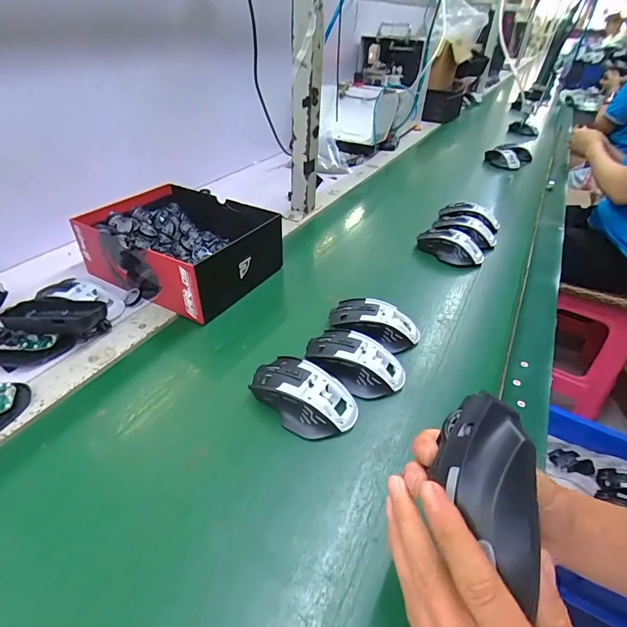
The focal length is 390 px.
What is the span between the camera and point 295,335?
0.552 metres

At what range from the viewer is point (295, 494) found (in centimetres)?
34.5

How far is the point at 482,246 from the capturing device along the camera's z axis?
70.5 cm

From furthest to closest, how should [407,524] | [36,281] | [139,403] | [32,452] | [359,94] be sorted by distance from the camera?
[359,94]
[36,281]
[139,403]
[32,452]
[407,524]

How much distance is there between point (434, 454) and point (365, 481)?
135 millimetres

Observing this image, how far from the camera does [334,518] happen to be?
0.327 m

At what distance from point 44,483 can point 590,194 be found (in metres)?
2.011

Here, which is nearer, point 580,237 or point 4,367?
point 4,367

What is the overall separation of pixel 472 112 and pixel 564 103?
571 millimetres

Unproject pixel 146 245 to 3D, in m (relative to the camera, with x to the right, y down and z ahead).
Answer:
(-0.264, -0.108, 0.623)

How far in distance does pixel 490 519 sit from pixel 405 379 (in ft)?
0.859

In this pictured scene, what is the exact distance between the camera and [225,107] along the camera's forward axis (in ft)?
2.809

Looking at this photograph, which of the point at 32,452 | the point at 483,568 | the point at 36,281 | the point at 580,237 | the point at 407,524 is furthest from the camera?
the point at 580,237

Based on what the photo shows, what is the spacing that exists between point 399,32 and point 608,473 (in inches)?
56.48

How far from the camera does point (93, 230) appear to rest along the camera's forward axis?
0.534m

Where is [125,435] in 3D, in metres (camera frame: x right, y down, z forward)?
(-0.185, 0.120, 0.386)

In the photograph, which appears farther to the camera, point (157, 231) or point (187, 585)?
point (157, 231)

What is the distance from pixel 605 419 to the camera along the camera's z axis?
4.201ft

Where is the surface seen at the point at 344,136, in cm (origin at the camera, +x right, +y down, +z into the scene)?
(9.7, -54.7, 121.5)

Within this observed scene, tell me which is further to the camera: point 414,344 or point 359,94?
point 359,94

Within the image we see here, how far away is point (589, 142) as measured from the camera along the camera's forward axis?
1.150m

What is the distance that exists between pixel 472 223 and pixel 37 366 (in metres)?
0.708

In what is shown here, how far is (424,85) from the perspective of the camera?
1354mm
